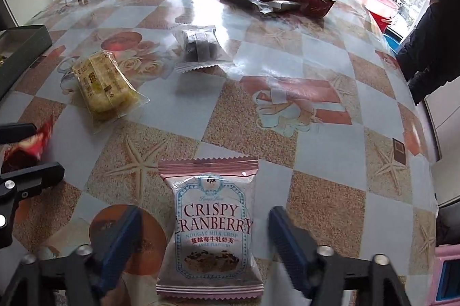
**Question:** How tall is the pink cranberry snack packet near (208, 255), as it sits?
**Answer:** 2.2 cm

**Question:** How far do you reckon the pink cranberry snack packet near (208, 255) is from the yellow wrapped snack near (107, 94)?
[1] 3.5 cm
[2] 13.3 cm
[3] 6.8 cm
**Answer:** 2

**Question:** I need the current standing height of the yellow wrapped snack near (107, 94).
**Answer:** 1.5 cm

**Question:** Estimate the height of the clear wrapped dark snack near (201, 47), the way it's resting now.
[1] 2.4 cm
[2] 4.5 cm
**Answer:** 1

